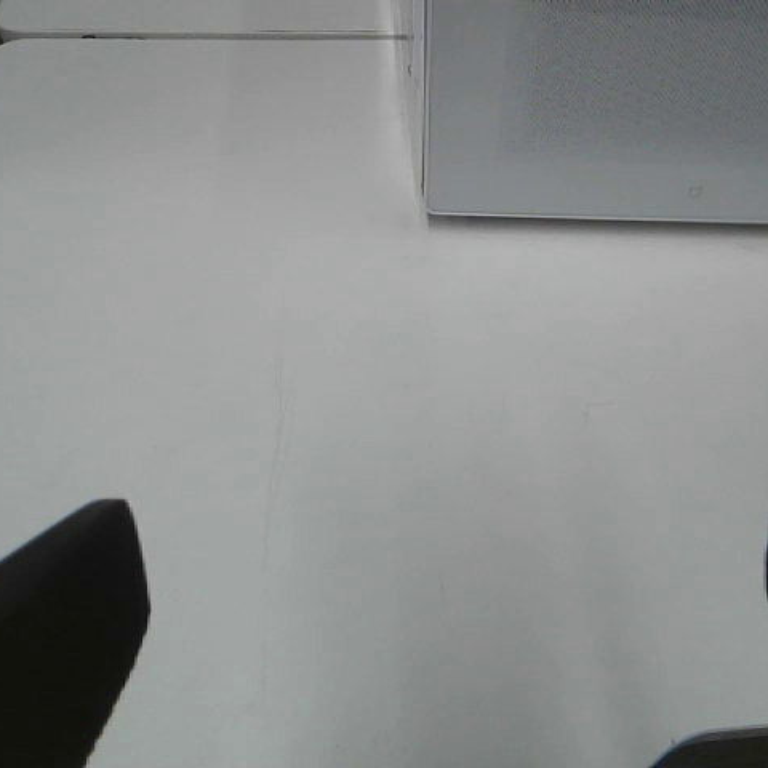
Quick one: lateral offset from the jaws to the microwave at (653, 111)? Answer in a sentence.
The left-right offset of the microwave at (653, 111) with respect to the end effector is 12.1 centimetres right.
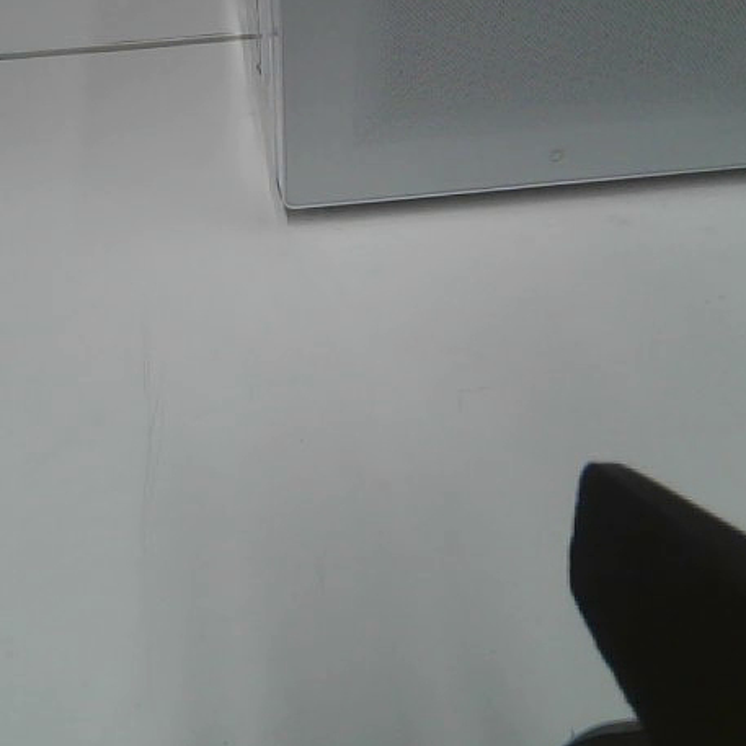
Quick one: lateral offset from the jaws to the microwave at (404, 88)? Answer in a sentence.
The left-right offset of the microwave at (404, 88) with respect to the end effector is 9.0 centimetres right.
